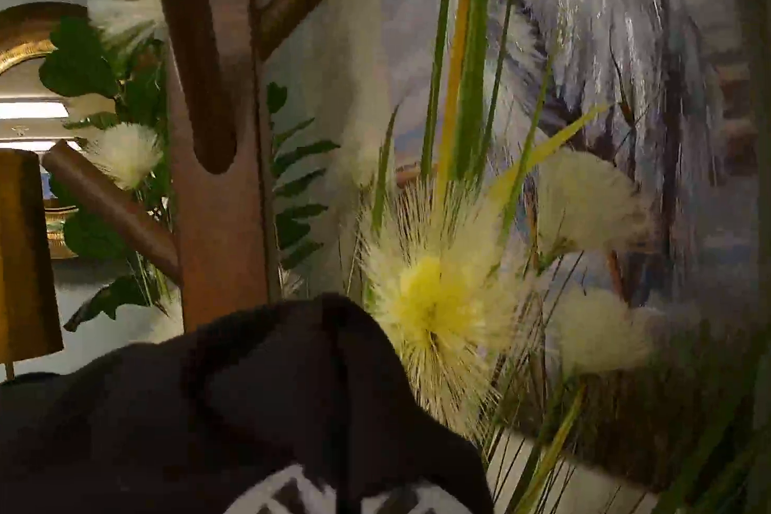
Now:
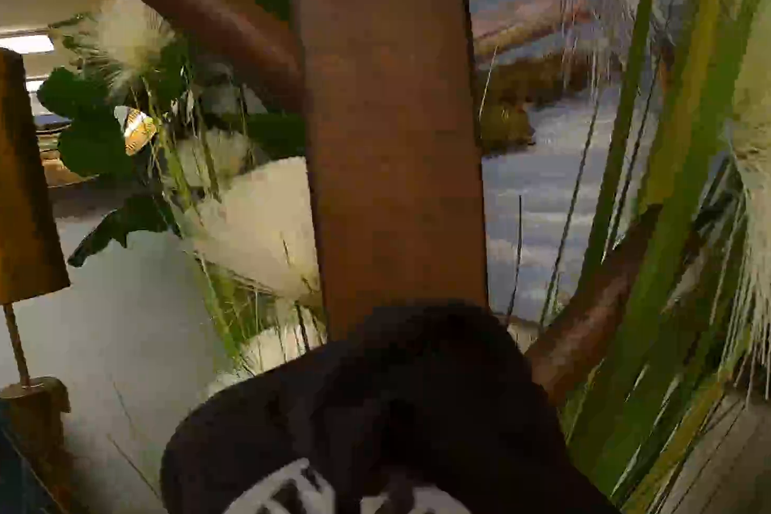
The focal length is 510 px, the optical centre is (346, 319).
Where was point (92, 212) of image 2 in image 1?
[86, 284]
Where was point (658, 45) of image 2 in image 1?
[528, 189]
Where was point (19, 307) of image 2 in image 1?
[18, 365]
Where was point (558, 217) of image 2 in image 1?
hidden
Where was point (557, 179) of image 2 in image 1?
hidden
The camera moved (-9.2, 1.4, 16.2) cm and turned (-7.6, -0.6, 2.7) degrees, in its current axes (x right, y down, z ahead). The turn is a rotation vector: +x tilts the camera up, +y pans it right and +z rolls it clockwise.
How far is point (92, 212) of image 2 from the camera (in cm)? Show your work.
In image 1: (86, 284)
Lens distortion: too large to triangulate
Depth by eye ≈ 134.3 cm
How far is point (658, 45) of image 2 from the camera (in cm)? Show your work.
In image 1: (528, 189)
Lens distortion: too large to triangulate
Depth by eye ≈ 50.1 cm
